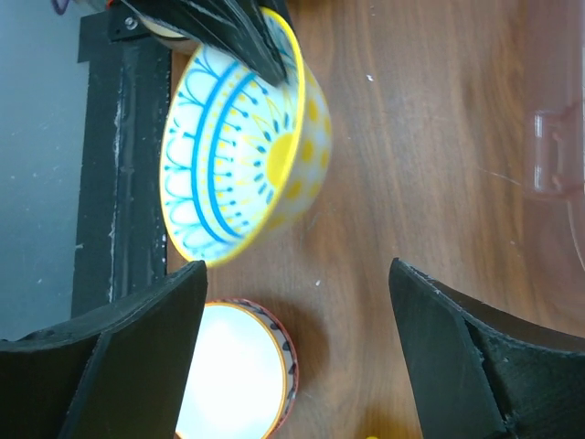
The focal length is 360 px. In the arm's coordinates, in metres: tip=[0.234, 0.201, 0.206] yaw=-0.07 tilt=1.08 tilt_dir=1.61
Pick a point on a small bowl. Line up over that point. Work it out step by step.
Small bowl: at (239, 160)
Going straight down, the gripper lands at: (341, 283)
Offset right in the image ≈ -0.047 m
Offset up in the image ≈ 0.071 m
Image right, in the arm's axes = (cos(yaw), sin(yaw)) = (cos(-0.07), sin(-0.07)) = (0.998, -0.070)
Image up, in the arm's axes = (-sin(yaw), cos(yaw)) = (0.070, 0.998)
Move = offset right × image right + offset up × image up = -0.047 × (0.998, -0.070) + 0.071 × (0.070, 0.998) = (-0.042, 0.074) m
New position = tip + move = (0.234, 0.201) + (-0.042, 0.074) = (0.192, 0.275) m
Length of the move = √((-0.042)² + 0.074²) = 0.085 m
Lined up before the move (within 0.02 m)? 0.085 ≥ 0.02, so no
